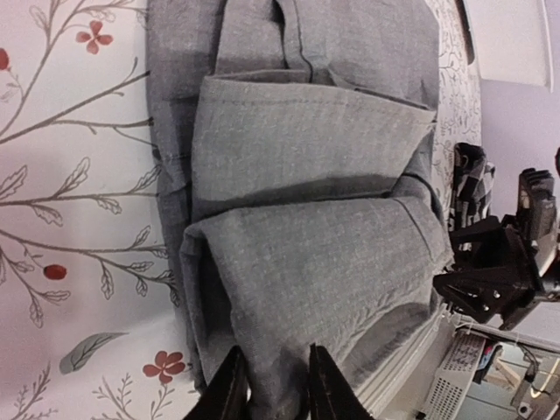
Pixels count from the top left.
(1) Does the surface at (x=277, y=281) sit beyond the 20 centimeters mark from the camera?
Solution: No
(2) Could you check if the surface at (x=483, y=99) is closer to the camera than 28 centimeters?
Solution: No
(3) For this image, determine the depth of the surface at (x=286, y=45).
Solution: 11.6 centimeters
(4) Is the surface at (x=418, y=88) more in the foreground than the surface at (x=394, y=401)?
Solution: Yes
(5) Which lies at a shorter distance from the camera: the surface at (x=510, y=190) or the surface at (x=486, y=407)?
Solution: The surface at (x=510, y=190)
